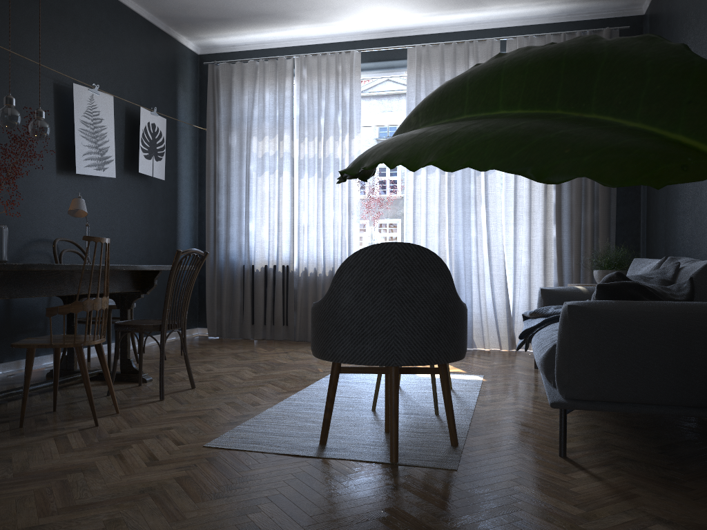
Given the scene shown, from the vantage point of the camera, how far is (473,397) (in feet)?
11.1

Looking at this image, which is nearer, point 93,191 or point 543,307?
point 543,307

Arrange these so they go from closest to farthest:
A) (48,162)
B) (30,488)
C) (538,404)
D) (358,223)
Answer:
1. (30,488)
2. (538,404)
3. (48,162)
4. (358,223)

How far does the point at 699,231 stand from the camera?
145 inches

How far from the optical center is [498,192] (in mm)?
5469

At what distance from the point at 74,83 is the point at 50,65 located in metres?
0.26

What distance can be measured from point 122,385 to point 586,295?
10.1ft

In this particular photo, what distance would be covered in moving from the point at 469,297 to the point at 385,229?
3.87ft

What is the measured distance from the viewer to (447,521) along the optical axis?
5.68 ft

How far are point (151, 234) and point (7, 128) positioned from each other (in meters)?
2.48

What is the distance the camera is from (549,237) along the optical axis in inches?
210

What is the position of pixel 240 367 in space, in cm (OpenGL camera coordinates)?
(-81, -66, -438)

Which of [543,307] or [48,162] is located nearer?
[543,307]

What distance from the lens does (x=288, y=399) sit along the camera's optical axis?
129 inches

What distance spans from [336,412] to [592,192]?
3.36m

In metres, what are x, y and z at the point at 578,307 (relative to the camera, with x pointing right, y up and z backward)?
(0.83, -0.12, -2.25)

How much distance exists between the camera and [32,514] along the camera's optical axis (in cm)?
176

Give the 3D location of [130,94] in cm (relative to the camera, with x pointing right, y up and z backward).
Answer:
(-193, 156, -530)

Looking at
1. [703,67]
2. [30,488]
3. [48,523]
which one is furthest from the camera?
[30,488]

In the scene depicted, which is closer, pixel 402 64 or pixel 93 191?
pixel 93 191

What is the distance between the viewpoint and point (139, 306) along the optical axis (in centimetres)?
545

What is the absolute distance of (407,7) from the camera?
5.34 m

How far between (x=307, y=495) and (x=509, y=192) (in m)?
4.10
